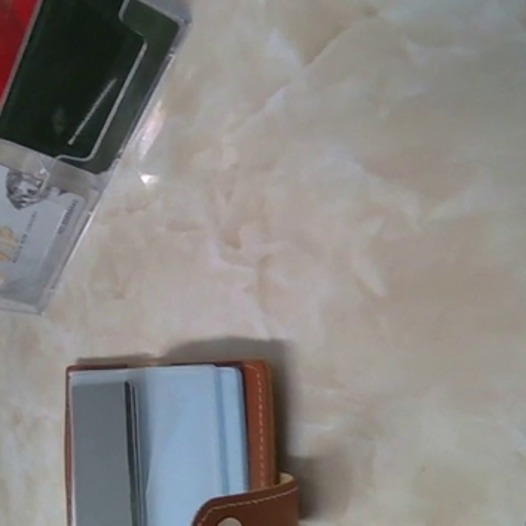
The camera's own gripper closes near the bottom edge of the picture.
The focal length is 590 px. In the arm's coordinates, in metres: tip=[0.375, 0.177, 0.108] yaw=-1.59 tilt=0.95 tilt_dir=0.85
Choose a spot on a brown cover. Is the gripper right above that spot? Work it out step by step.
Brown cover: pixel (268, 513)
Going straight down, the gripper lands at: (502, 440)
Error right in the image ~ -0.064 m
Error up in the image ~ -0.026 m
Image right, in the arm's axes = (cos(yaw), sin(yaw)) = (cos(-1.59), sin(-1.59)) = (-0.019, -1.000)
Image up, in the arm's axes = (-sin(yaw), cos(yaw)) = (1.000, -0.019)
Move = error right * image right + error up * image up = -0.064 * (-0.019, -1.000) + (-0.026) * (1.000, -0.019) = (-0.025, 0.064) m
New position = tip + move = (0.375, 0.177) + (-0.025, 0.064) = (0.350, 0.241) m
Length of the move = sqrt((-0.025)**2 + 0.064**2) = 0.069 m
Lined up (within 0.02 m)? 0.069 >= 0.02, so no
